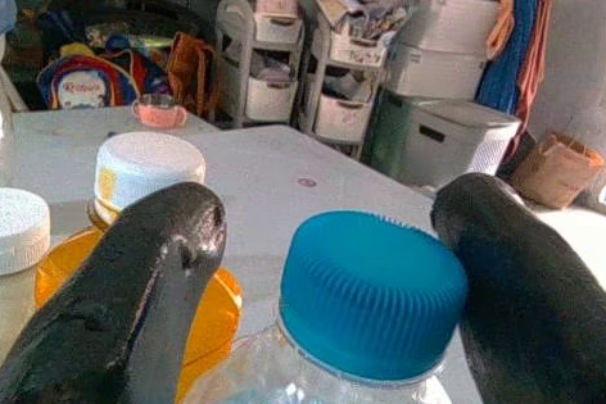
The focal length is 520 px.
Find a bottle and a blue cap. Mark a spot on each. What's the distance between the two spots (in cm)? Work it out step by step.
Bottle: at (333, 403), depth ≈ 8.6 cm
Blue cap: at (372, 290), depth ≈ 7.7 cm
Gap across the image ≈ 2.2 cm
Depth gap = 8.6 − 7.7 = 0.9 cm
Total distance = √(gap across the image² + depth gap²) = √(2.2² + 0.9²) = 2.4 cm
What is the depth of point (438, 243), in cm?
9.1
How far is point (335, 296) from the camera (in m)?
0.08
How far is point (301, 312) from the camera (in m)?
0.08
